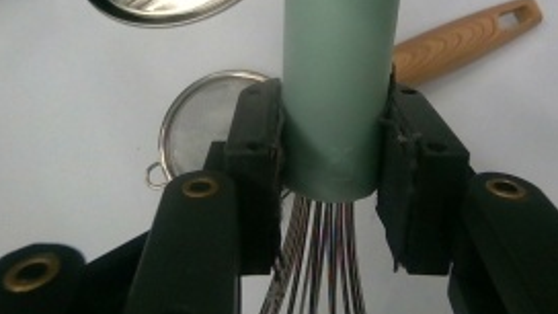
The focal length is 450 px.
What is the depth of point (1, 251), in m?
0.23
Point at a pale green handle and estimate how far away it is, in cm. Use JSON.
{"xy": [345, 7], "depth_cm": 8.0}
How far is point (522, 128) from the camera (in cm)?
21.8
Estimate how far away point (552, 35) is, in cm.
23.6
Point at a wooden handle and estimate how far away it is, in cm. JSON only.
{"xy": [466, 37], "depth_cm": 22.3}
